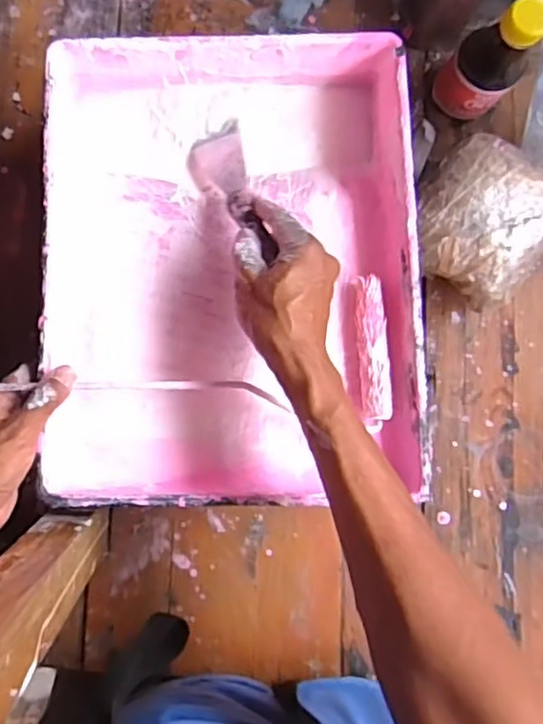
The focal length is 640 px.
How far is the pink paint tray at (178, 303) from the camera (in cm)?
50.8
